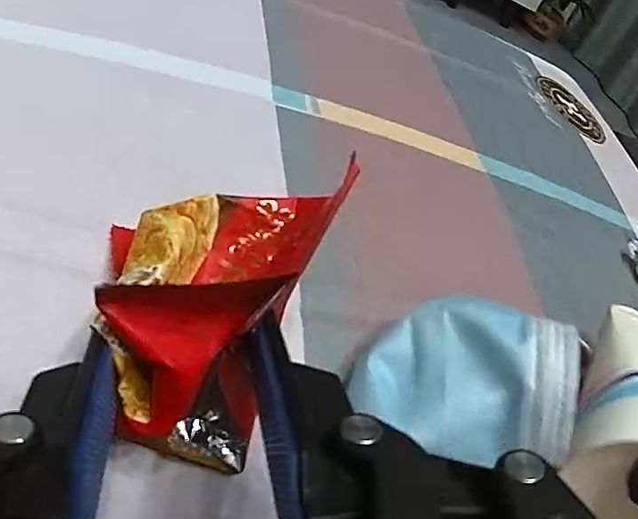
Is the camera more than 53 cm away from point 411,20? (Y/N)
N

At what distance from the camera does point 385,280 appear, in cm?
19.6 cm

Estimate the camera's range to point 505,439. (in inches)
5.2 in

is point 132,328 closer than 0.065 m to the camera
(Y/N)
N

